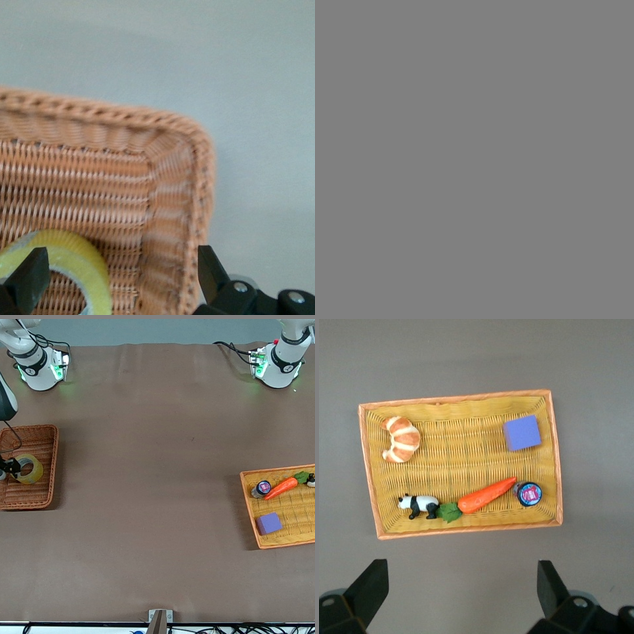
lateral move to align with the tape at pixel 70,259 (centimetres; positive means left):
+4.3
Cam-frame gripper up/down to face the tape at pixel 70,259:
down
